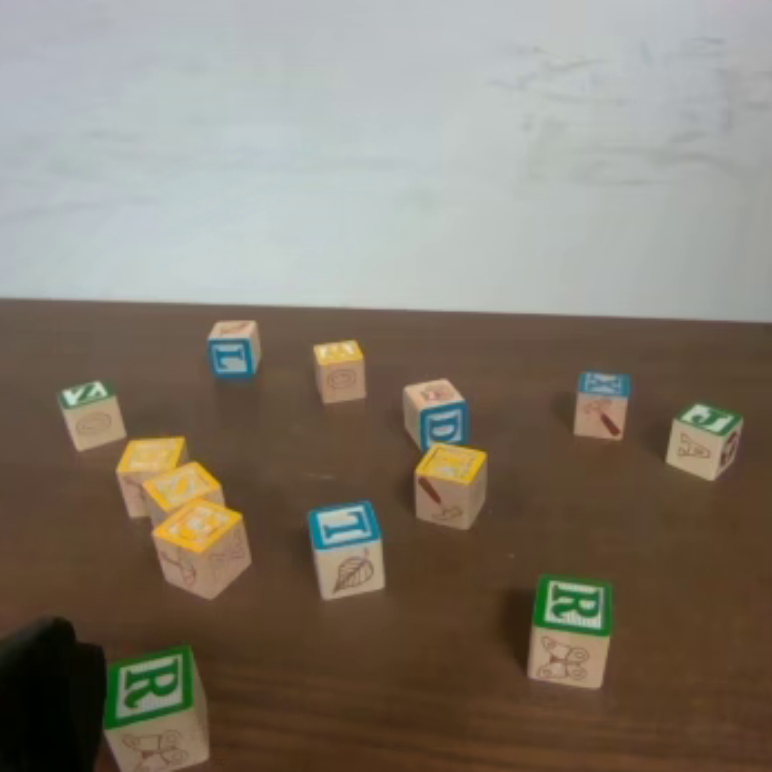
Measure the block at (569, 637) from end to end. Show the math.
Actual size ≈ 4.1 cm
Endpoints: (565, 683), (576, 579)
Apparent size = √((576 − 565)² + (683 − 579)²) = 105 px
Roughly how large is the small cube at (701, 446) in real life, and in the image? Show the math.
Actual size ≈ 4.0 cm
Endpoints: (694, 476), (711, 409)
Apparent size = √((711 − 694)² + (476 − 409)²) = 69 px
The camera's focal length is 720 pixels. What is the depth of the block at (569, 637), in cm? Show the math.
Distance = focal length × actual size ÷ apparent size = 720 × 4.1 ÷ 105 = 28.1 cm
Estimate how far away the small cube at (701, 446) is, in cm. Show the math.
Distance = focal length × actual size ÷ apparent size = 720 × 4.0 ÷ 69 = 41.7 cm
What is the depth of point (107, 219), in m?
0.619
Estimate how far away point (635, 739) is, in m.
0.271
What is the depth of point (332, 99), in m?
0.552
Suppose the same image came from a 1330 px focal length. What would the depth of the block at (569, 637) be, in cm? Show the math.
Distance = focal length × actual size ÷ apparent size = 1330 × 4.1 ÷ 105 = 51.9 cm
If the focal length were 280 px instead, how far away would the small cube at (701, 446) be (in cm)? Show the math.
Distance = focal length × actual size ÷ apparent size = 280 × 4.0 ÷ 69 = 16.2 cm
